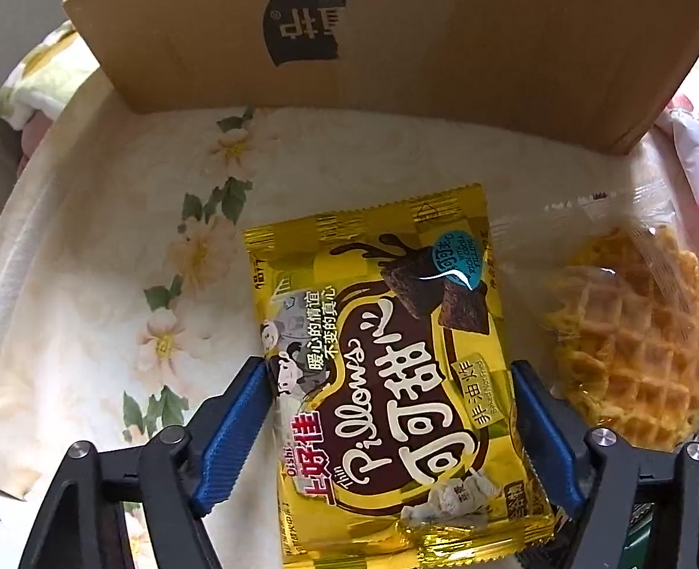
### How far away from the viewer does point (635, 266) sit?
9.4 centimeters

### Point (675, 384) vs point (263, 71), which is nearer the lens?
point (675, 384)

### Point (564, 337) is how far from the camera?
9.9 centimeters

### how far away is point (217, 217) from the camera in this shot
15.3 centimeters

